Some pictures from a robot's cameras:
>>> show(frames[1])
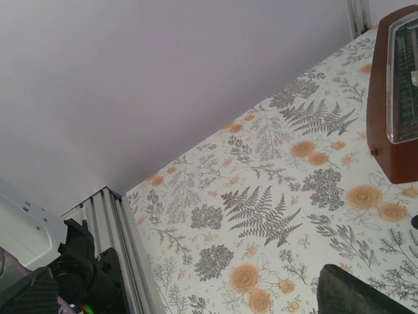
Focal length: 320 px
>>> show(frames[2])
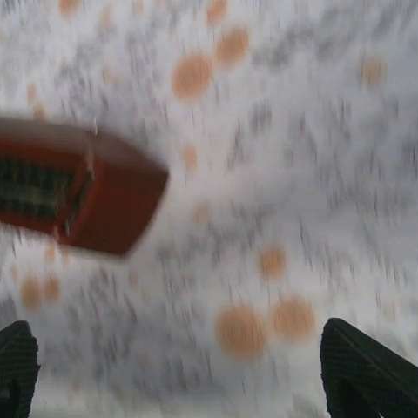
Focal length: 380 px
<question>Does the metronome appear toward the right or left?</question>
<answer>left</answer>
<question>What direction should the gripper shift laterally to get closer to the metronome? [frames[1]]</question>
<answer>right</answer>
